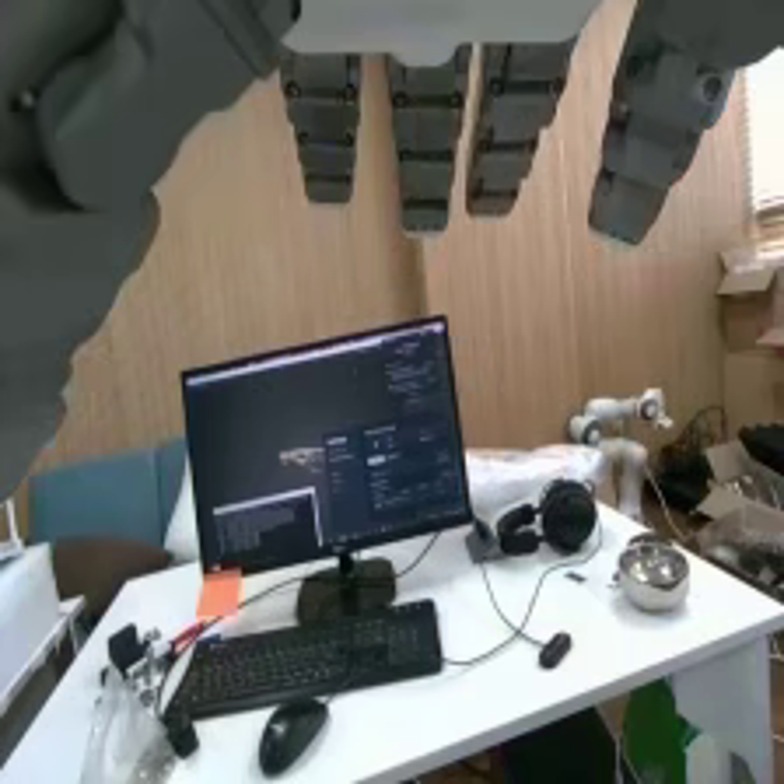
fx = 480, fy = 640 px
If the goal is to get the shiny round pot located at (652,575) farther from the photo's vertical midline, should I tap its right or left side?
Left
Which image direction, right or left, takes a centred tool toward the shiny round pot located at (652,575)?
Right
